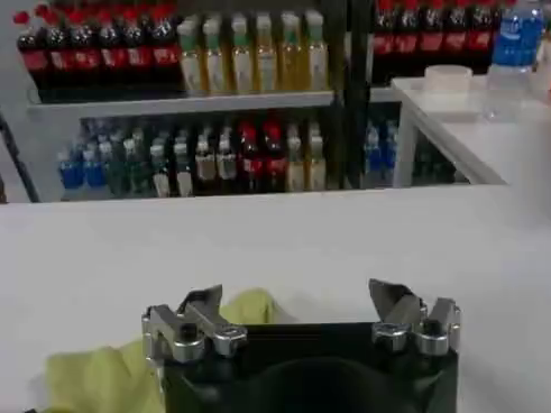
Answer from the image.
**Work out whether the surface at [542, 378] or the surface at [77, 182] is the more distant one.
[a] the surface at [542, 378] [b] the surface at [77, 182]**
[b] the surface at [77, 182]

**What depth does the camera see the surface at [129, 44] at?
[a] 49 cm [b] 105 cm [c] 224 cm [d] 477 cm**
[b] 105 cm

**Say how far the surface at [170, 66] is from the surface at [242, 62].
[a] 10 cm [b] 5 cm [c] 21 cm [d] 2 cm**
[c] 21 cm

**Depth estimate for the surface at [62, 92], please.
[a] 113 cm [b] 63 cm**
[a] 113 cm

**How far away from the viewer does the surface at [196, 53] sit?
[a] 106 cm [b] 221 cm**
[a] 106 cm

